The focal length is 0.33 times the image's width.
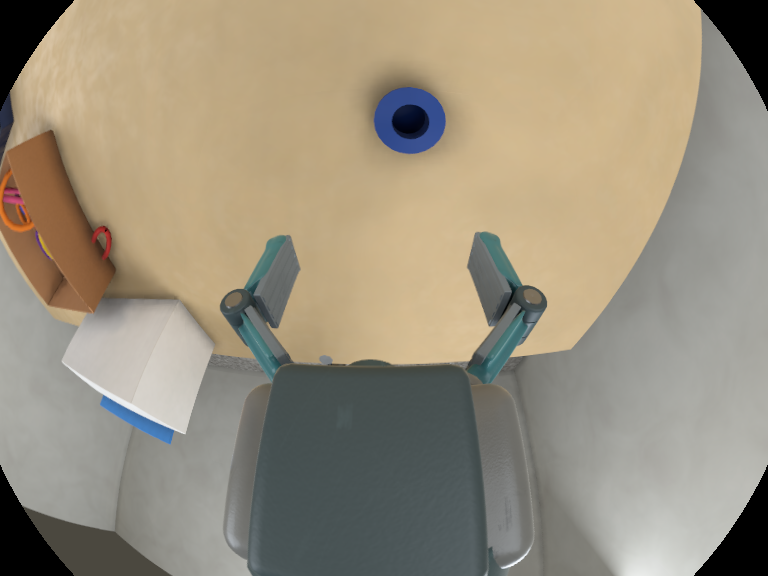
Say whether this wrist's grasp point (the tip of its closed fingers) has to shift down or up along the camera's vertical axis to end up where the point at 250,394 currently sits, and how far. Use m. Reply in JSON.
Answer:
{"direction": "down", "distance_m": 0.048}

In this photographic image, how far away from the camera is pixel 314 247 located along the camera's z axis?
0.355m

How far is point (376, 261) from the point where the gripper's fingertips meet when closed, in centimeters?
24.0

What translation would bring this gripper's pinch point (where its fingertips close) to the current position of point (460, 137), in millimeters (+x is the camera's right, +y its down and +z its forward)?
(86, -147, 107)

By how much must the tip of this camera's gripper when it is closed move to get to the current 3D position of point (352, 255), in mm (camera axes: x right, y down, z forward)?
(-45, -26, 231)

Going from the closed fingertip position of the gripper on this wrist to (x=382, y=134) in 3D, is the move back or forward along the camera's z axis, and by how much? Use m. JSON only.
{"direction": "forward", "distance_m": 0.082}

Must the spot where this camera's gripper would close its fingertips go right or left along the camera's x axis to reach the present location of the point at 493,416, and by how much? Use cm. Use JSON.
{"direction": "right", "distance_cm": 2.5}

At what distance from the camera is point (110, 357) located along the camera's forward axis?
0.320 metres

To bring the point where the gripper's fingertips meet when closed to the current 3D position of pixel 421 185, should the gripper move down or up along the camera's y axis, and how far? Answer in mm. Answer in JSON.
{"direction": "up", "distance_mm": 102}

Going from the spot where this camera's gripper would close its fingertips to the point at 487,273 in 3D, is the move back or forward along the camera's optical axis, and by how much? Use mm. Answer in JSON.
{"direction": "back", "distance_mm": 23}

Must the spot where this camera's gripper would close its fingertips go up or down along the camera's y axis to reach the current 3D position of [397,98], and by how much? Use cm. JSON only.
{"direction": "up", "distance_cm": 15.4}

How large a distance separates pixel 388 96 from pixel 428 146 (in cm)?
6.5

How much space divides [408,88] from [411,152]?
0.220 ft

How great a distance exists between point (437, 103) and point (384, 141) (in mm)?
65

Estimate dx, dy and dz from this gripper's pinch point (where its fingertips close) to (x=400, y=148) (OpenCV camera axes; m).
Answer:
(0.017, -0.118, 0.093)

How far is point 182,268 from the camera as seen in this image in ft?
1.246

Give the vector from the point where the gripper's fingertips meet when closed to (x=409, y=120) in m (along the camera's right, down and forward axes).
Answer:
(0.028, -0.155, 0.092)

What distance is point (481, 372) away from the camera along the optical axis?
0.255ft

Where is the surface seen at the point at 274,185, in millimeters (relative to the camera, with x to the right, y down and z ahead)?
(-138, -129, 284)

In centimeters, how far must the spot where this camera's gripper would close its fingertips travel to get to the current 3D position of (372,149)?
18.1
